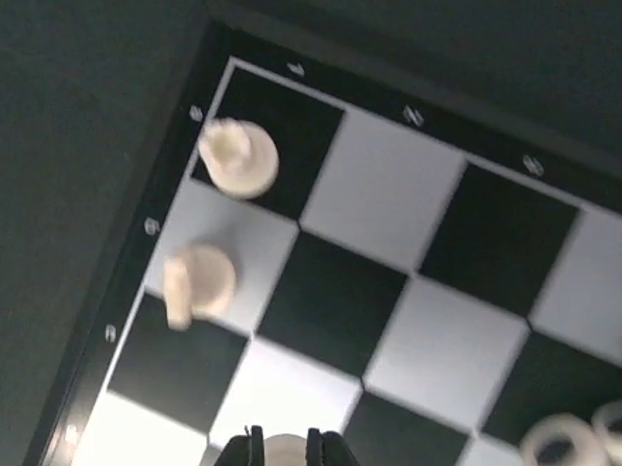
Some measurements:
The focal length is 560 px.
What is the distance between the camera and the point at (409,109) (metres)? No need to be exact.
0.14
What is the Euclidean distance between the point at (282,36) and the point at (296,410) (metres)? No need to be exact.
0.10
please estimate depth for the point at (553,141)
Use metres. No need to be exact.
0.14
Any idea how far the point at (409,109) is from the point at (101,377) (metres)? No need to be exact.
0.11
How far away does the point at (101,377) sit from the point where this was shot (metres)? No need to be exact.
0.15
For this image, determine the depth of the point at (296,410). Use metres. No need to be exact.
0.14
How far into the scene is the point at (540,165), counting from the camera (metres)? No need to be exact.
0.14
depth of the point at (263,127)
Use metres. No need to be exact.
0.14
